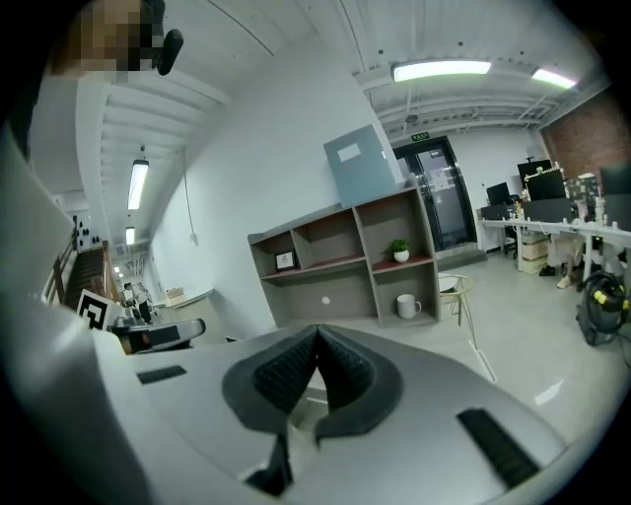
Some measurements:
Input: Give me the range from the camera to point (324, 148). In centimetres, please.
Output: The camera is 60.4 centimetres from point (324, 148).
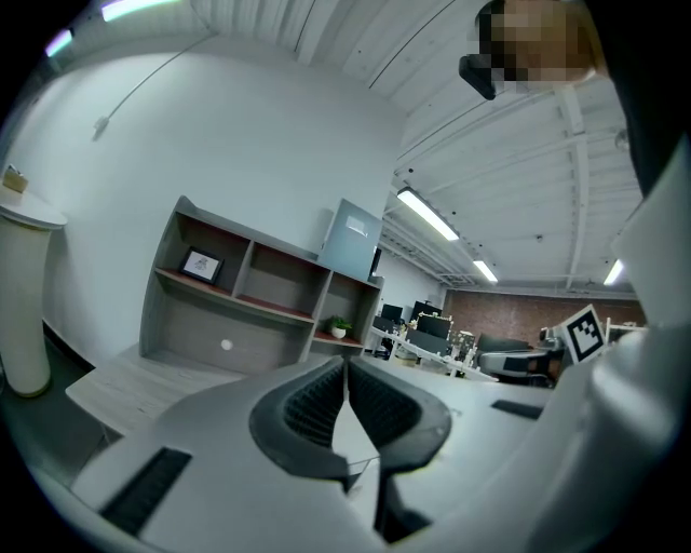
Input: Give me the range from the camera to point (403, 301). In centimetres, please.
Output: The camera is 441.8 centimetres from point (403, 301).
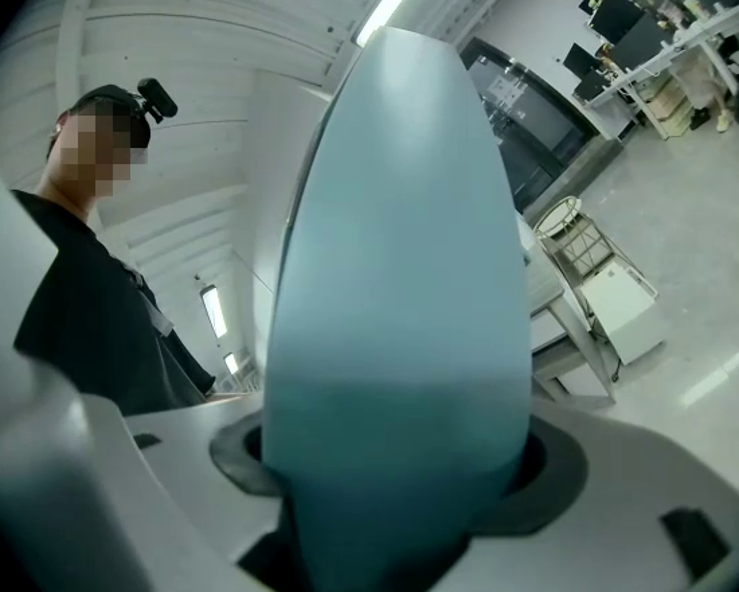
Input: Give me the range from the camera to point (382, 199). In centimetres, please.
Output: The camera is 6.8 centimetres from point (382, 199).
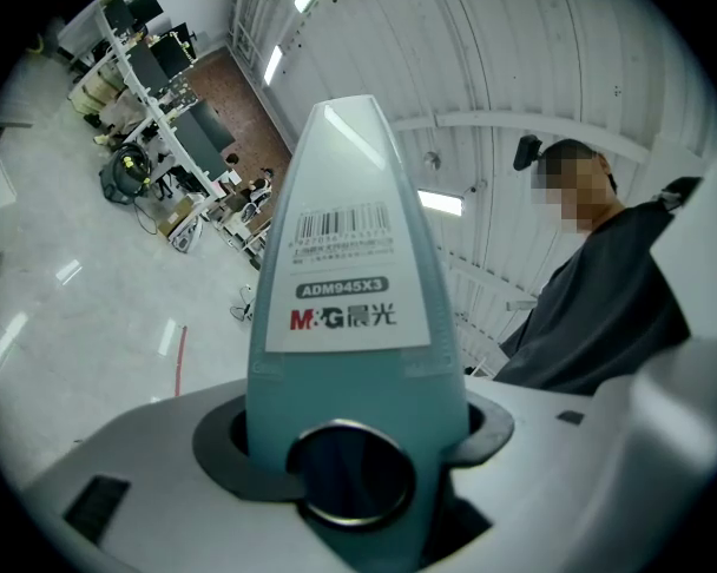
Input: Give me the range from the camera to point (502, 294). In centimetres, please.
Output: The camera is 220.7 centimetres from point (502, 294).
